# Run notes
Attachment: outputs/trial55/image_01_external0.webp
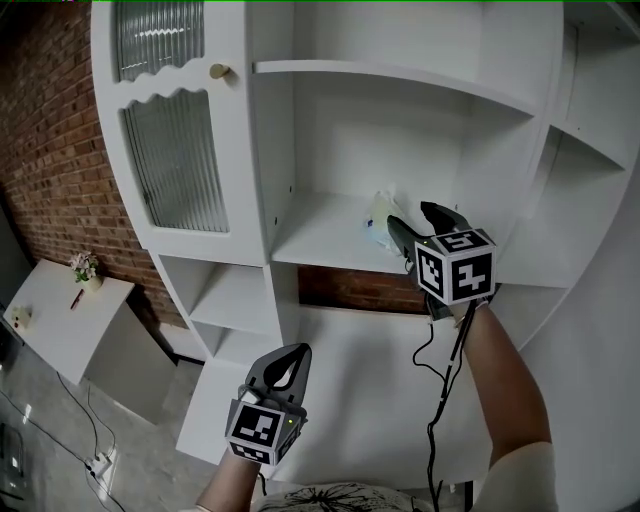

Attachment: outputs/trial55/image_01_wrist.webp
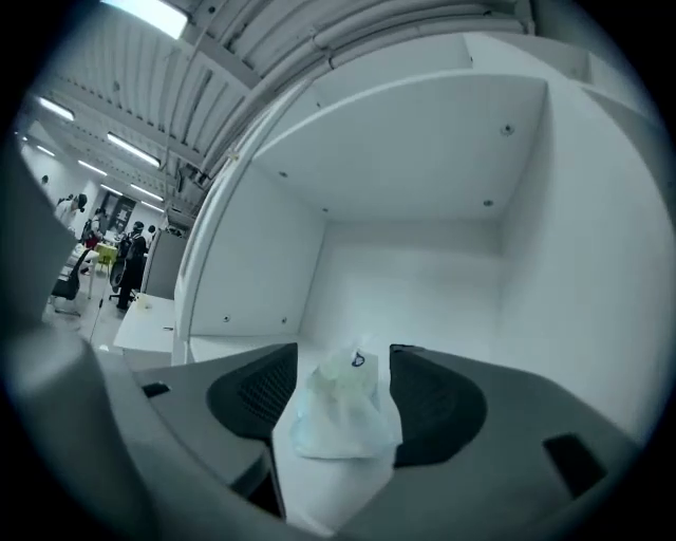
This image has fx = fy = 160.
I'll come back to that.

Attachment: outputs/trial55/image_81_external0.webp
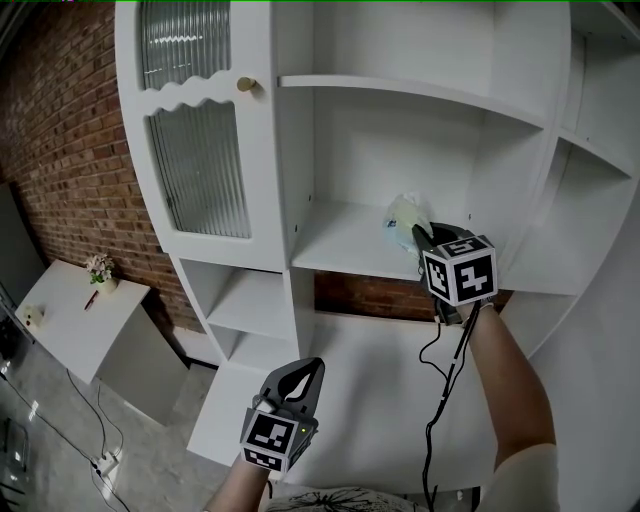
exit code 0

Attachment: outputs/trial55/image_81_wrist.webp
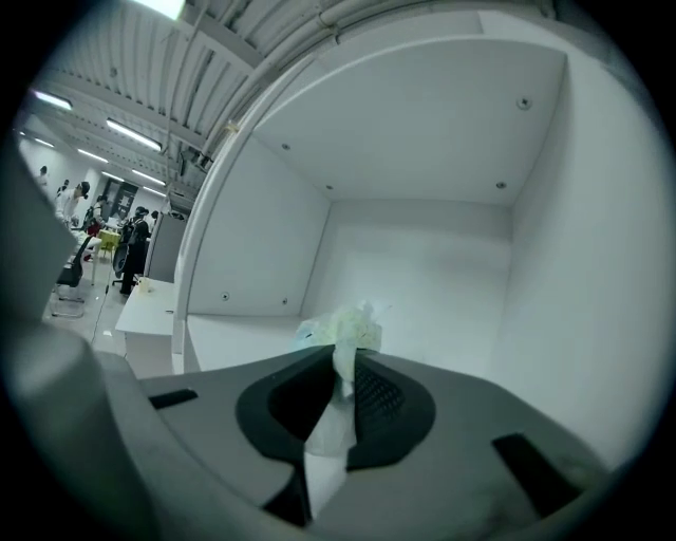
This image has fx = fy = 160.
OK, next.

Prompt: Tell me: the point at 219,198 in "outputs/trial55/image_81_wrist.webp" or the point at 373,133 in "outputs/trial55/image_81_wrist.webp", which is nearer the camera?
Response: The point at 373,133 in "outputs/trial55/image_81_wrist.webp".

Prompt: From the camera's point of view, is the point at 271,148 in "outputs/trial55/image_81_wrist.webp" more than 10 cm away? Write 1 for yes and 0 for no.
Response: 1

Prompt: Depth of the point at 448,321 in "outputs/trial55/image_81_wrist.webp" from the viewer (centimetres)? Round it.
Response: 22 cm.

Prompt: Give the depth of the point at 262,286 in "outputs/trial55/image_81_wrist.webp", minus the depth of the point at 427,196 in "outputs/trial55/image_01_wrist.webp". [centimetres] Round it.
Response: 6 cm.

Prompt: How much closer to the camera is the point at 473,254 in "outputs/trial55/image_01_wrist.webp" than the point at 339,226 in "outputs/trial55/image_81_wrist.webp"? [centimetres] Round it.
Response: 15 cm.

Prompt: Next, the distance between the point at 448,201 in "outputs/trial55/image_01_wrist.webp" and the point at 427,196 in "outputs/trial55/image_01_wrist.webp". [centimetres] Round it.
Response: 4 cm.

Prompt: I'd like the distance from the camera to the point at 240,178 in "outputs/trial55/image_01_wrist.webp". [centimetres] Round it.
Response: 22 cm.

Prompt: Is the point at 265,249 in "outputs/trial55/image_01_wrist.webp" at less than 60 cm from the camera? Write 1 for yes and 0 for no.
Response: 1

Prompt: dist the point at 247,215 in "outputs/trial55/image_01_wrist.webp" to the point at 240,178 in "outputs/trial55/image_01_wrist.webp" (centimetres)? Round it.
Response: 7 cm.

